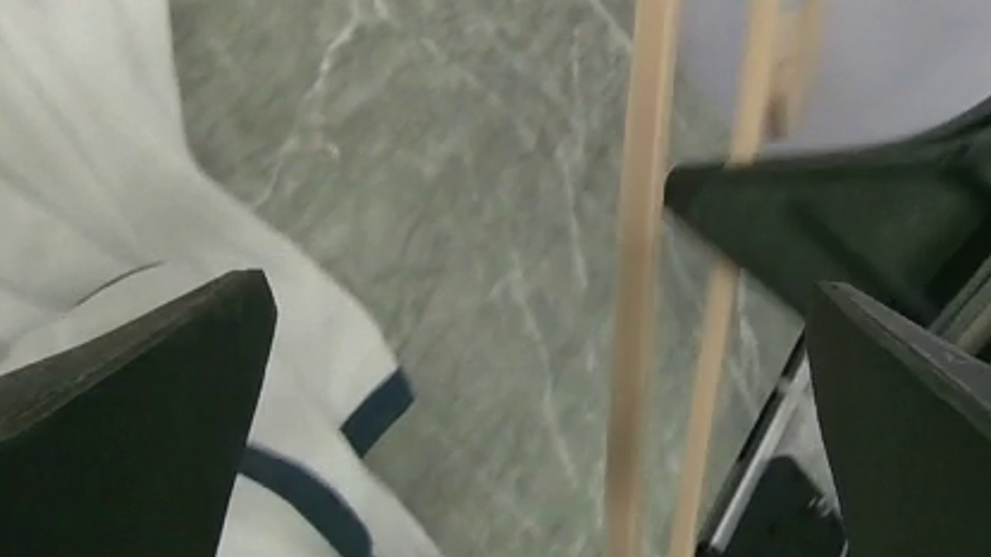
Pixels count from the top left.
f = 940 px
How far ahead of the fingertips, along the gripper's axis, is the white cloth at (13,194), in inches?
Around 4.5 inches forward.
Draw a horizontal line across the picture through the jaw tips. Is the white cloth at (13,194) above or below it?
The white cloth at (13,194) appears above the jaw tips in the picture.
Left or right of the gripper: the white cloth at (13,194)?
Left, judging by the image.
